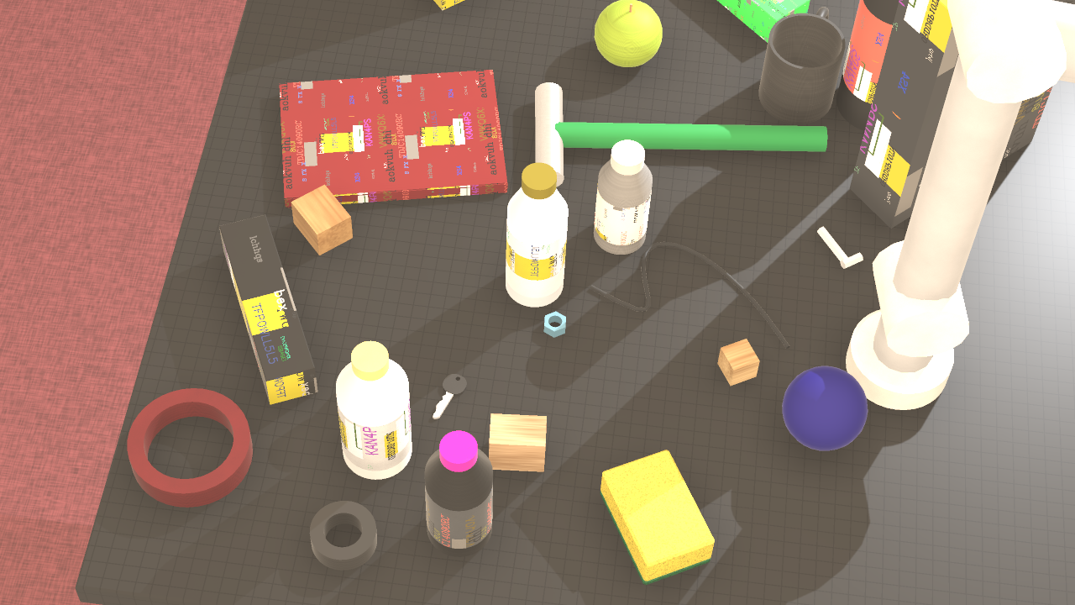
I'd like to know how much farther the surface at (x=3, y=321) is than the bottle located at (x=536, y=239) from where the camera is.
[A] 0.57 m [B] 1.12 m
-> B
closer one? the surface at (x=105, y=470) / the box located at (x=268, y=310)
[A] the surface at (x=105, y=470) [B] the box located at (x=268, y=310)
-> B
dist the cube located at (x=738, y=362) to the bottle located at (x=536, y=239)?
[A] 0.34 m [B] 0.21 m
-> B
